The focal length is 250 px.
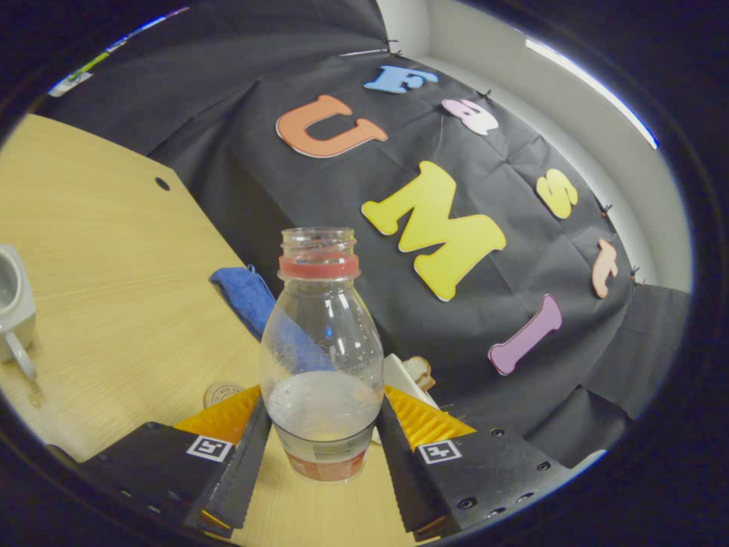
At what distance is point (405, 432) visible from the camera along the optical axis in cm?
8.3

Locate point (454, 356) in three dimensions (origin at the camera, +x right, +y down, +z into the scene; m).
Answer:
(0.261, 0.260, 0.615)

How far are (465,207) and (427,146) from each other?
0.880 feet

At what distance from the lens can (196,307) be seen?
30.1 cm

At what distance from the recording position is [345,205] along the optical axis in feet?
2.063

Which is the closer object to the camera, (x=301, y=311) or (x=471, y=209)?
(x=301, y=311)

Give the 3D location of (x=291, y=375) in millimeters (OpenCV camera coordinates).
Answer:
(-29, 49, 89)

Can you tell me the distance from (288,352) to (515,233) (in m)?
0.793

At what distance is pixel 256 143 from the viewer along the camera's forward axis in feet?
1.982

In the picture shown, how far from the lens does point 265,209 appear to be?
0.598 metres

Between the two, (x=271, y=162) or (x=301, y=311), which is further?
(x=271, y=162)

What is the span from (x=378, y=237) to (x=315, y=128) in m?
0.471

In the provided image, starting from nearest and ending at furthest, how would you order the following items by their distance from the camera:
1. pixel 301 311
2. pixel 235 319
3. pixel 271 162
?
1. pixel 301 311
2. pixel 235 319
3. pixel 271 162

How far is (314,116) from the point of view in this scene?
0.652 metres

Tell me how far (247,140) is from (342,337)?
805 mm

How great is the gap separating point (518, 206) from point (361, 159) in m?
0.544

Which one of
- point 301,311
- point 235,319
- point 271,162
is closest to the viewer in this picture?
point 301,311

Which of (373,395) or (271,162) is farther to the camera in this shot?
(271,162)

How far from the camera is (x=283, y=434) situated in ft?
0.307

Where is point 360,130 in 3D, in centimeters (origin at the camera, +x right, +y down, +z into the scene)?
(0.7, -53.4, 67.1)

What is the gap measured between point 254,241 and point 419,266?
1.455ft

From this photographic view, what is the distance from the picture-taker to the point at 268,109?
61.2cm

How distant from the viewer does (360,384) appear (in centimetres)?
9.5
